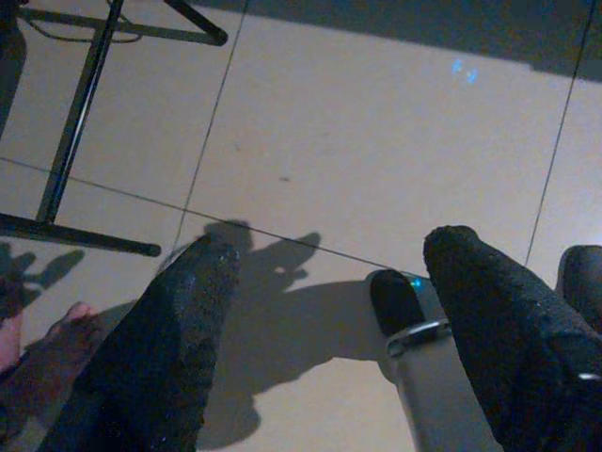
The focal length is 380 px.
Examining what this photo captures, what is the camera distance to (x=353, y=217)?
2.076 feet

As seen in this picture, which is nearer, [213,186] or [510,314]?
[510,314]

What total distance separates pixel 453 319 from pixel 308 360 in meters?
0.581

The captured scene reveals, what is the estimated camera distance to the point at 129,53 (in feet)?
2.329

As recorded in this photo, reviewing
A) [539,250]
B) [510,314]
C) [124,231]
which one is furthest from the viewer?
[124,231]

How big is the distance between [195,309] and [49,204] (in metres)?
0.584

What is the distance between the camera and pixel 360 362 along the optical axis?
618mm

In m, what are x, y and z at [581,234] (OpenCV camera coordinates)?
(0.424, 0.012, 0.577)

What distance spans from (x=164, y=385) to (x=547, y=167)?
67.4 cm

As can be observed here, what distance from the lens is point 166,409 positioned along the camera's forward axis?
0.064 meters

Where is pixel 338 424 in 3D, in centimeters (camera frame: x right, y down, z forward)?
(5.5, 32.5, 62.2)

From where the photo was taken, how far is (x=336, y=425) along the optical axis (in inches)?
24.50

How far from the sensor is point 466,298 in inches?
3.28

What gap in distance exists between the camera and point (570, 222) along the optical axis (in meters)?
0.579

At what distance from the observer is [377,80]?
2.088 ft

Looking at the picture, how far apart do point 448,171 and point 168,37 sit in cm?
55.7

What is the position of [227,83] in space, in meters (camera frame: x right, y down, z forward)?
(-0.139, -0.256, 0.679)

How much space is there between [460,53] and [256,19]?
14.04 inches

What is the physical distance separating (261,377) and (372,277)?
0.828 feet

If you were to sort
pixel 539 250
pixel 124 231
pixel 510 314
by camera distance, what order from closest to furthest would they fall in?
pixel 510 314 < pixel 539 250 < pixel 124 231

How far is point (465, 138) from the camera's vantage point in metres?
0.611

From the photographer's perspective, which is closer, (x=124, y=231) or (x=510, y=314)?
(x=510, y=314)
